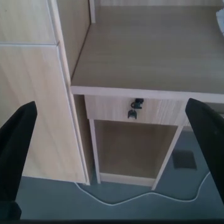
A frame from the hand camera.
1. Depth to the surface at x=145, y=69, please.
It's roughly 52.1 centimetres from the lens.
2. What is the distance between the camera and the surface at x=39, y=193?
Looks like 93.3 centimetres.
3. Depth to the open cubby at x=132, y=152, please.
It's about 96.8 centimetres away.
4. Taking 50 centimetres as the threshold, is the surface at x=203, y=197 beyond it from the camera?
yep
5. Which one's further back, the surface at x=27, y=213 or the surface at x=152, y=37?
The surface at x=27, y=213, I'd say.
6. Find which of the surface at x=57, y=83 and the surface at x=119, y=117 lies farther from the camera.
The surface at x=119, y=117, it's more distant.
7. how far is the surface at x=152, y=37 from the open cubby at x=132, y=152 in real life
My estimate is 54.0 centimetres.
